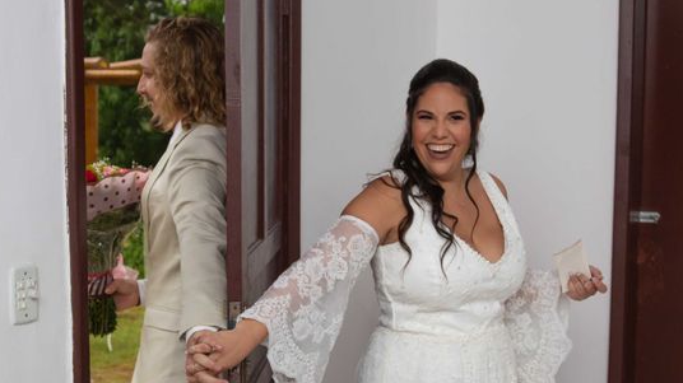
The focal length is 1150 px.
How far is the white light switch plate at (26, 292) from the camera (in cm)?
232.4
